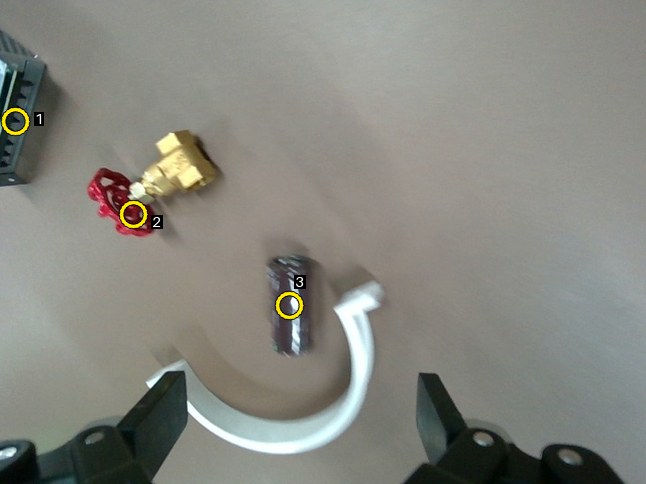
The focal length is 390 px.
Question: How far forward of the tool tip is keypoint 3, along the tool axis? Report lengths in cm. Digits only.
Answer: 9.1

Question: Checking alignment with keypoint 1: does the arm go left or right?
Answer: left

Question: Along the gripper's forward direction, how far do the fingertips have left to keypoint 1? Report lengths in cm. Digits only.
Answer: 12.2

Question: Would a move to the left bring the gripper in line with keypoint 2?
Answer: yep

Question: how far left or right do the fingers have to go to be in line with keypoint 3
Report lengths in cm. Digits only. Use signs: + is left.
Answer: +1.4

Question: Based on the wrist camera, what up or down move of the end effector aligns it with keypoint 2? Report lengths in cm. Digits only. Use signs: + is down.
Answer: -7.5

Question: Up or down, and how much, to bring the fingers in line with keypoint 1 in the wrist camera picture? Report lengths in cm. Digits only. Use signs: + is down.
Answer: -14.0

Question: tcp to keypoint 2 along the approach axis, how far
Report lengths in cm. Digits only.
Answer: 10.4

